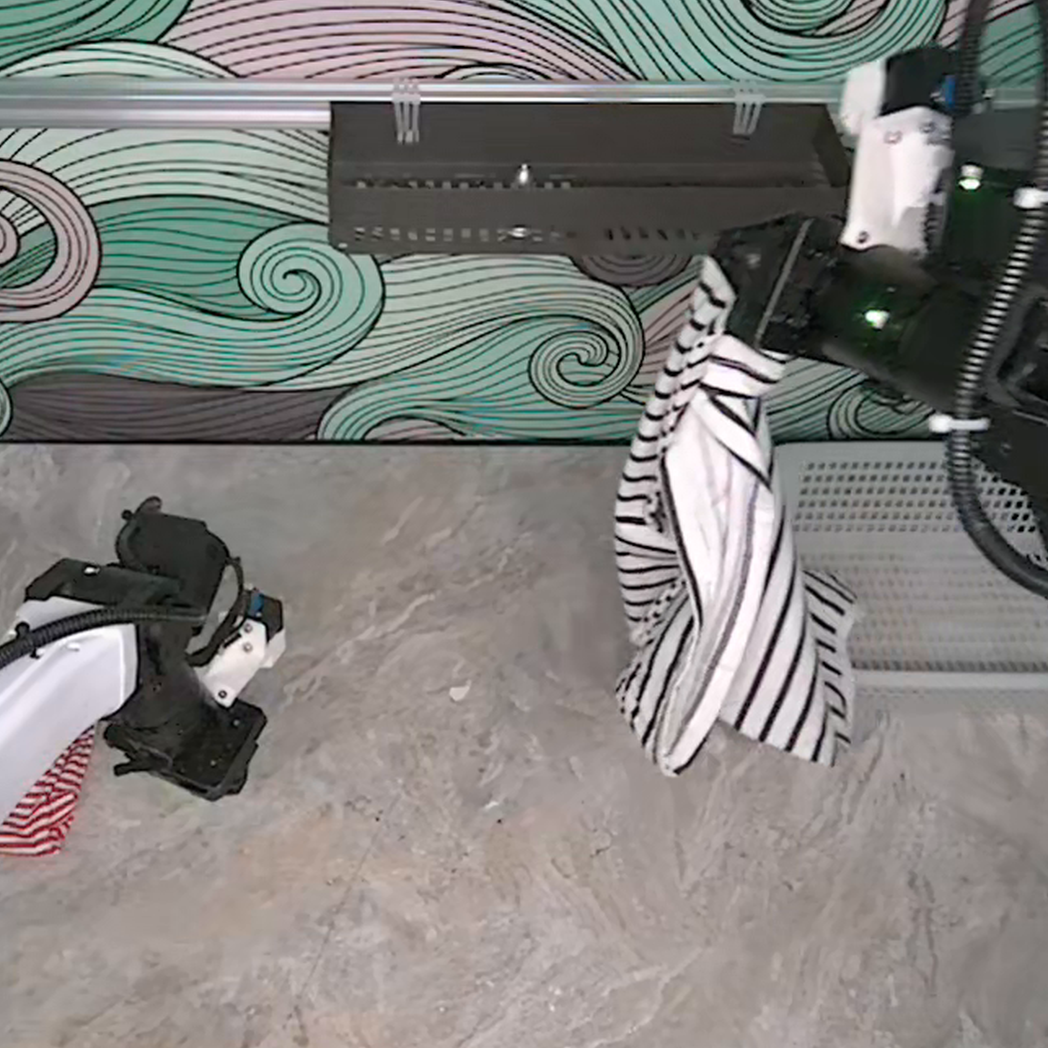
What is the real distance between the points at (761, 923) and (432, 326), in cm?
61.6
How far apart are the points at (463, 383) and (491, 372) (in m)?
0.03
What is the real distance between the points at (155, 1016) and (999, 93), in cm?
98.3
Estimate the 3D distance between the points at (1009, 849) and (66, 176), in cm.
96.9
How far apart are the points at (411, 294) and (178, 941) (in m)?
0.61
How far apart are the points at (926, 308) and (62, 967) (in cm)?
74.2
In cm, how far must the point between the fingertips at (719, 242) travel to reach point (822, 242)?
10.6
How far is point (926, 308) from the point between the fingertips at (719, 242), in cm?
16.0
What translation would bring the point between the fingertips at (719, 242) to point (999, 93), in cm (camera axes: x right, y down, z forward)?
31.5, -20.5, 32.7
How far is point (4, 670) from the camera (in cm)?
57.8
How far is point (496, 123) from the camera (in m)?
0.96
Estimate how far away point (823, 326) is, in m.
0.55
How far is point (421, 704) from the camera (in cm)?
103.5
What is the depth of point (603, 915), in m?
0.91
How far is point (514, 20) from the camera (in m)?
0.93
